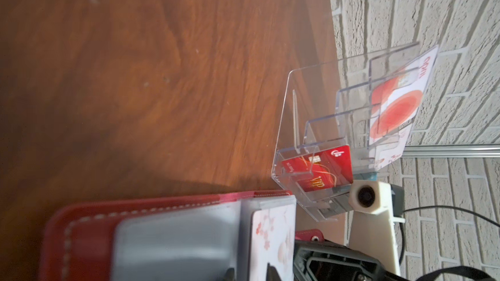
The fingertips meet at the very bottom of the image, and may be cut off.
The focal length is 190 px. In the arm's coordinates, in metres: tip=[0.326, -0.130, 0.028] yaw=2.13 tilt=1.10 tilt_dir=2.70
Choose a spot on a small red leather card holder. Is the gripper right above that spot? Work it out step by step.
Small red leather card holder: at (79, 254)
Spot straight below the gripper: (250, 277)
Error right in the image ≈ -0.062 m
Error up in the image ≈ 0.028 m
Image right, in the arm's axes = (cos(yaw), sin(yaw)) = (cos(2.13), sin(2.13)) = (-0.531, 0.848)
Image up, in the arm's axes = (-sin(yaw), cos(yaw)) = (-0.848, -0.531)
Move = error right × image right + error up × image up = -0.062 × (-0.531, 0.848) + 0.028 × (-0.848, -0.531) = (0.009, -0.067) m
Target = tip + move = (0.326, -0.130) + (0.009, -0.067) = (0.335, -0.197) m
Distance to move = √(0.009² + (-0.067)²) = 0.068 m
Lined up (within 0.02 m)? 0.068 ≥ 0.02, so no
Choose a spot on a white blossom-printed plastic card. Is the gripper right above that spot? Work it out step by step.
White blossom-printed plastic card: at (272, 239)
Spot straight below the gripper: (250, 277)
Error right in the image ≈ 0.025 m
Error up in the image ≈ 0.009 m
Image right, in the arm's axes = (cos(yaw), sin(yaw)) = (cos(2.13), sin(2.13)) = (-0.531, 0.848)
Image up, in the arm's axes = (-sin(yaw), cos(yaw)) = (-0.848, -0.531)
Move = error right × image right + error up × image up = 0.025 × (-0.531, 0.848) + 0.009 × (-0.848, -0.531) = (-0.021, 0.016) m
Target = tip + move = (0.326, -0.130) + (-0.021, 0.016) = (0.305, -0.114) m
Distance to move = √((-0.021)² + 0.016²) = 0.026 m
Lined up (within 0.02 m)? 0.026 ≥ 0.02, so no
